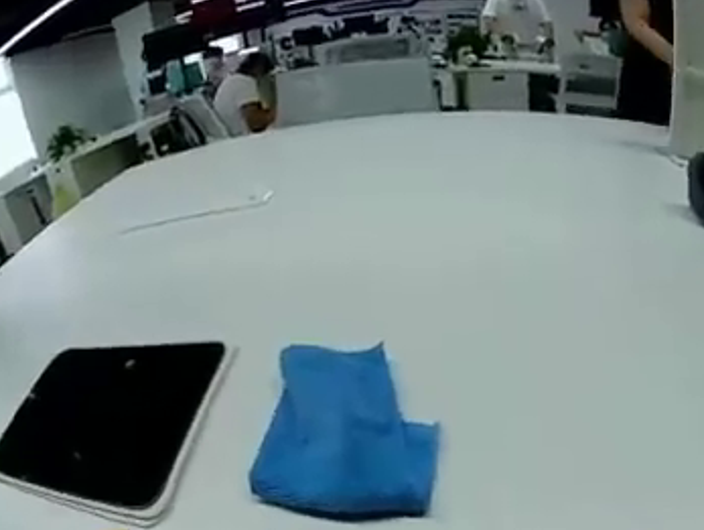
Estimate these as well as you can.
sensor-to-spot at pixel 193,177 distance:
32.0 in
the spot at pixel 512,248/the spot at pixel 694,480 farther from lens:
the spot at pixel 512,248
Euclidean distance the spot at pixel 694,480 to the spot at pixel 78,183:
164.0 in
lens-to-spot at pixel 360,457 distance:
8.5 in
camera distance difference the spot at pixel 78,183 vs the spot at pixel 390,139:
96.3 in
camera range to the spot at pixel 189,332:
14.2 in
